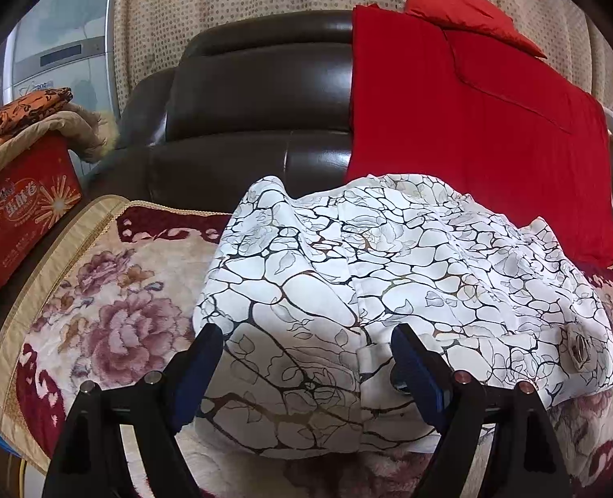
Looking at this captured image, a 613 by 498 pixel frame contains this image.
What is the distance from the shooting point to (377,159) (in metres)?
0.42

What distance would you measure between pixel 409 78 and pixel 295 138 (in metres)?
0.28

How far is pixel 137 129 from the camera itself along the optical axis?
50.9 centimetres

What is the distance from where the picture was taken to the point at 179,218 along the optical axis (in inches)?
17.03

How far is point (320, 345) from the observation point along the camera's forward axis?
14.9 cm

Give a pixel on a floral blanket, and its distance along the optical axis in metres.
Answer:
(102, 305), 0.242 metres

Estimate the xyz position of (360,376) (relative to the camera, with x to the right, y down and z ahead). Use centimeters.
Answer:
(3.1, 7.3, 12.9)

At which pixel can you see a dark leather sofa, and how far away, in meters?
(257,101), 0.465 meters

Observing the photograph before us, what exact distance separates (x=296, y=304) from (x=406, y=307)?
81 millimetres

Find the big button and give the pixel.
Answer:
[580, 347]

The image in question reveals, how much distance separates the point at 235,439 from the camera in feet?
0.37

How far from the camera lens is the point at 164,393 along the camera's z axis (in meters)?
0.06

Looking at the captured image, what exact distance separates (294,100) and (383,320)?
0.47m

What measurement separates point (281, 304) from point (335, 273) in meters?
0.06

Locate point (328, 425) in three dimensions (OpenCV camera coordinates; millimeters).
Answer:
(12, 95, 111)

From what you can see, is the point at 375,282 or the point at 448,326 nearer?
the point at 448,326

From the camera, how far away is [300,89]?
443mm

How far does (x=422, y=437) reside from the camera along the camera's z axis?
0.314ft

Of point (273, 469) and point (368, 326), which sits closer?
point (273, 469)
